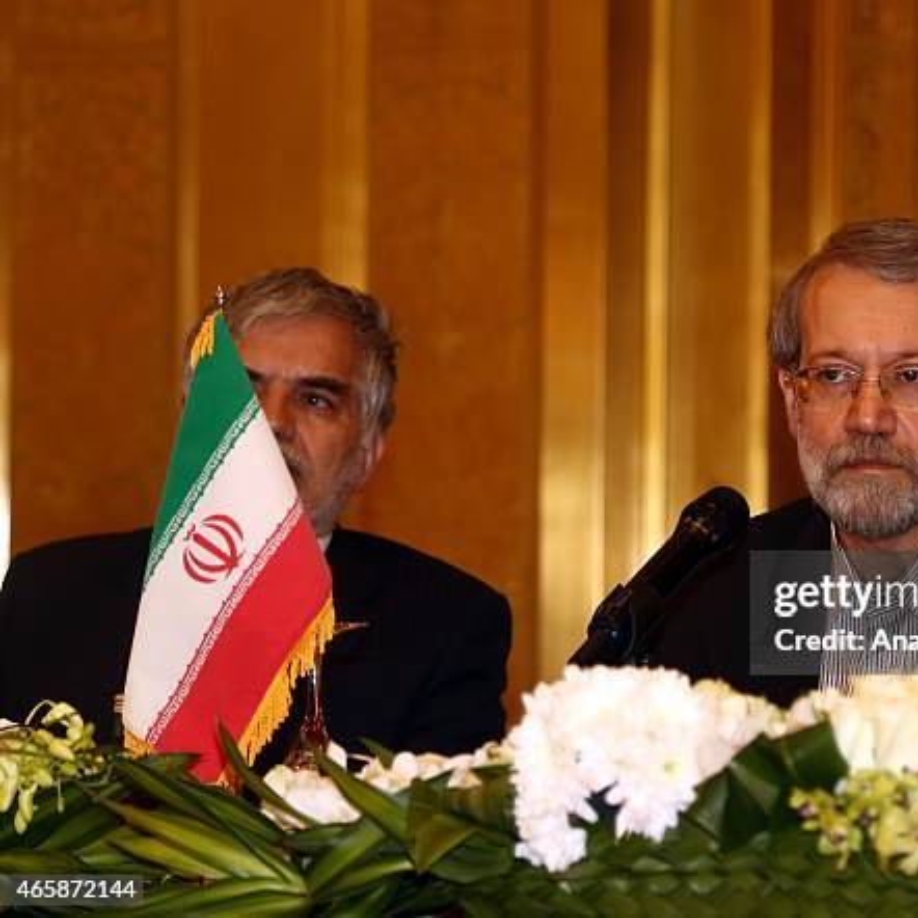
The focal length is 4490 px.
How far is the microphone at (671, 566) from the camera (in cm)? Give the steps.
Edge pixels: (731, 487), (588, 667)
Physical size parallel to the image plane ≈ 17.9 cm
Apparent size = √((731 − 588)² + (667 − 487)²) = 230 px
Distance = focal length × physical size ÷ apparent size = 4490 × 17.9 ÷ 230 = 349.4 cm
